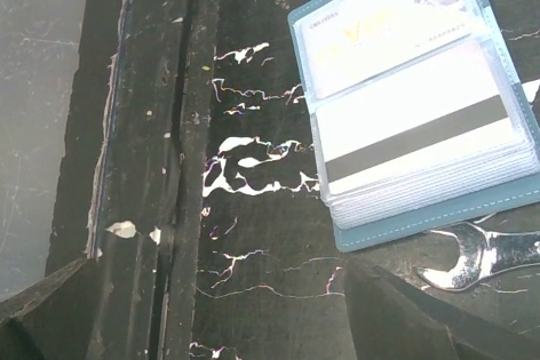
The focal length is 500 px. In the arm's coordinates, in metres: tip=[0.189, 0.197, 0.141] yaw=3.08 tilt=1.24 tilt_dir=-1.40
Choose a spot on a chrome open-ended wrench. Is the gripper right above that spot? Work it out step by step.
Chrome open-ended wrench: pixel (494, 253)
Where the gripper would land: (361, 304)
Offset right in the image ≈ 0.065 m
Offset up in the image ≈ 0.018 m
Image right, in the arm's axes = (cos(yaw), sin(yaw)) = (cos(3.08), sin(3.08)) = (-0.998, 0.062)
Image up, in the arm's axes = (-sin(yaw), cos(yaw)) = (-0.062, -0.998)
Move = offset right × image right + offset up × image up = 0.065 × (-0.998, 0.062) + 0.018 × (-0.062, -0.998) = (-0.066, -0.014) m
Goal = tip + move = (0.189, 0.197) + (-0.066, -0.014) = (0.123, 0.183) m
Length of the move = √((-0.066)² + (-0.014)²) = 0.067 m
Lined up (within 0.02 m)? 0.067 ≥ 0.02, so no
